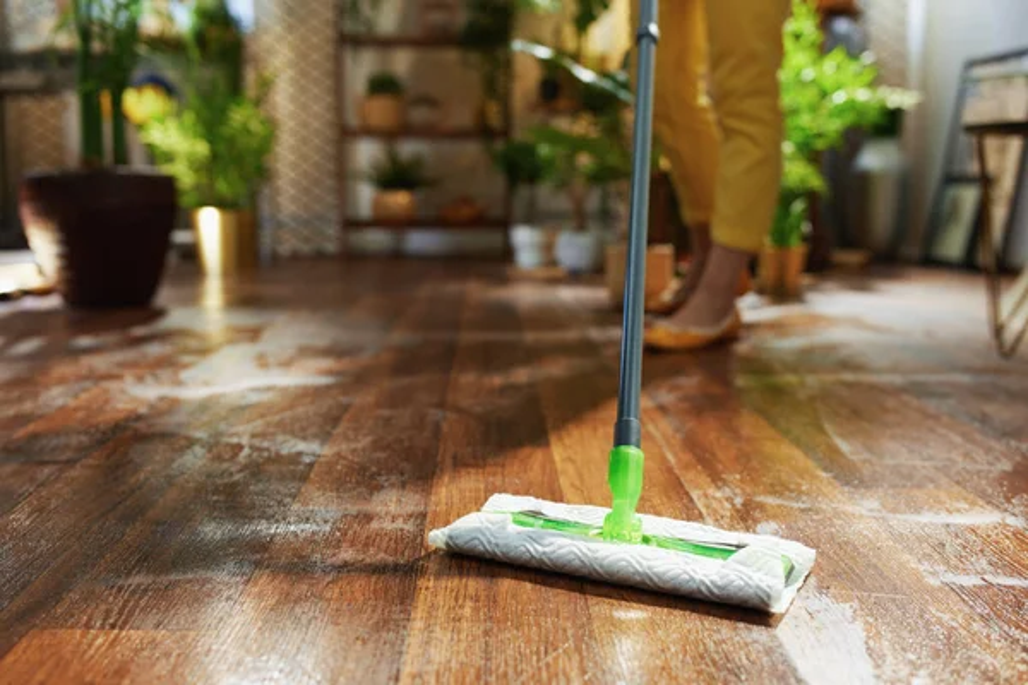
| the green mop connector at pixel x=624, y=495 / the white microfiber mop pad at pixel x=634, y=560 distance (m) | 0.05 |
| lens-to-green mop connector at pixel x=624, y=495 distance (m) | 1.22 |
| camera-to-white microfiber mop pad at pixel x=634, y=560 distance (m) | 1.20 |
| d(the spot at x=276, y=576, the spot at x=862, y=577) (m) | 0.44 |
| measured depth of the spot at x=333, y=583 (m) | 1.22 |
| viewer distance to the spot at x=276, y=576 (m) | 1.22 |
